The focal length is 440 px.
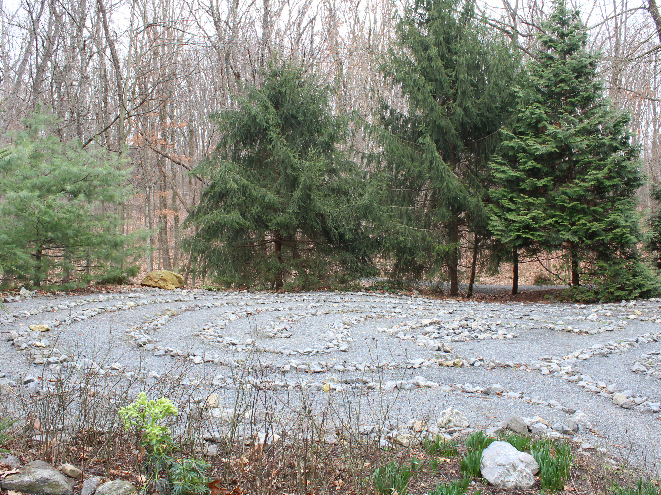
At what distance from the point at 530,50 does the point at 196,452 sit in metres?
17.3

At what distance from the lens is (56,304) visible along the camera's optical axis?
24.8 feet

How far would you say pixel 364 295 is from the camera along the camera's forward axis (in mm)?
10290

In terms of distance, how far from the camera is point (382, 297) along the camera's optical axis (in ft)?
32.6

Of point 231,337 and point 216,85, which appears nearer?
point 231,337

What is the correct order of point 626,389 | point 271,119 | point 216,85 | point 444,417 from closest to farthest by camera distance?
1. point 444,417
2. point 626,389
3. point 271,119
4. point 216,85

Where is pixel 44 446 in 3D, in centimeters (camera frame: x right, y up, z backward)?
(-151, -105, -230)

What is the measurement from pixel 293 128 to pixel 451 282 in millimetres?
5922

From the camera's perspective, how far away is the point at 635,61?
9.21m

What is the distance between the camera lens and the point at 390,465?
6.88 ft

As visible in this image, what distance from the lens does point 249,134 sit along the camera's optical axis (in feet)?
37.6

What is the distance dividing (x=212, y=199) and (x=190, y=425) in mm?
9644

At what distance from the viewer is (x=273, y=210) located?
1106cm

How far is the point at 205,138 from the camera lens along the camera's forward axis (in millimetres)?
19262

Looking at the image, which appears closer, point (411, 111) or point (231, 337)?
point (231, 337)

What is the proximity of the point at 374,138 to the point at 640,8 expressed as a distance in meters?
6.56

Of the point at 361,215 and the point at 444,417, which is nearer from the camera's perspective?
the point at 444,417

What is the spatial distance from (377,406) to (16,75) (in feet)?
56.6

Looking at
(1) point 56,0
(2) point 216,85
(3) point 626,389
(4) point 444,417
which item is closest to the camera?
(4) point 444,417

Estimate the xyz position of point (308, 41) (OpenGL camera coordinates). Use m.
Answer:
(-0.81, 7.63, -16.16)

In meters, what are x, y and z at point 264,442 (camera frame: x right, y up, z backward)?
(-0.33, -0.98, -2.19)

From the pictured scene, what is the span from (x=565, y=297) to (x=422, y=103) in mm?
5613

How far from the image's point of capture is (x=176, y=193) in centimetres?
1623
